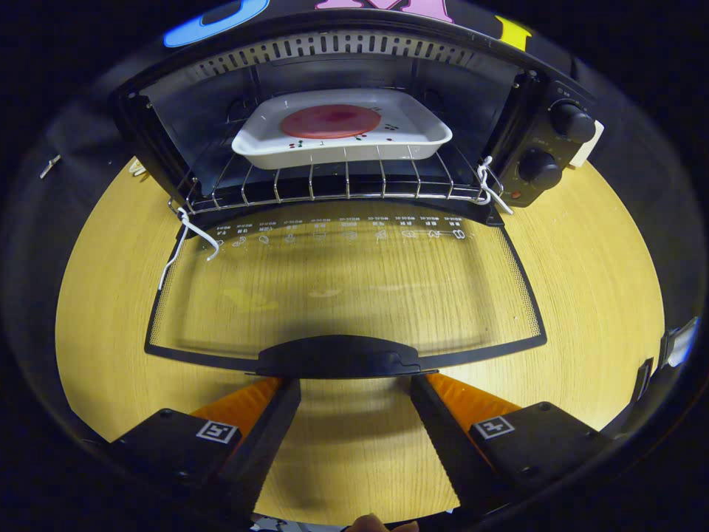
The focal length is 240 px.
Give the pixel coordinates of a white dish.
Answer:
(408, 137)

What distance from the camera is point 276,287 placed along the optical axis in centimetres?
18.1

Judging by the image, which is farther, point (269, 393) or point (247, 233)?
point (247, 233)

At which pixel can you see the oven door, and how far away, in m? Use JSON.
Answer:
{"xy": [350, 291], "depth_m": 0.180}

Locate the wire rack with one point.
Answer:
[334, 183]

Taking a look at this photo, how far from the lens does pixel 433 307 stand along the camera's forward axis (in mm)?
174

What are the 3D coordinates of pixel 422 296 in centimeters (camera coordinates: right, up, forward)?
(5.2, -2.7, 17.8)

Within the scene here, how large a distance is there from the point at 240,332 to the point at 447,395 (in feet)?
0.493

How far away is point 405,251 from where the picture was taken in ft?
0.642

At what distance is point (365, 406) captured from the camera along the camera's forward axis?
141mm

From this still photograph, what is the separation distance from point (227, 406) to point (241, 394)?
15 millimetres

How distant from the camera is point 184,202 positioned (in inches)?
6.51

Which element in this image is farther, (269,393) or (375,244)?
(375,244)

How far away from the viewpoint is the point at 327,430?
133 mm

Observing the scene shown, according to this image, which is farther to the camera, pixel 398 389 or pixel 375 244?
pixel 375 244

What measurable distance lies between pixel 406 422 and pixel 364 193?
18.7 cm

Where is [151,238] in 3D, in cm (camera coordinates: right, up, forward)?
(-22.8, 3.9, 20.0)

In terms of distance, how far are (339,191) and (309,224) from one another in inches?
2.32

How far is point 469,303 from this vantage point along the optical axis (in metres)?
0.178

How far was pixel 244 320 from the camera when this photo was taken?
0.168 metres
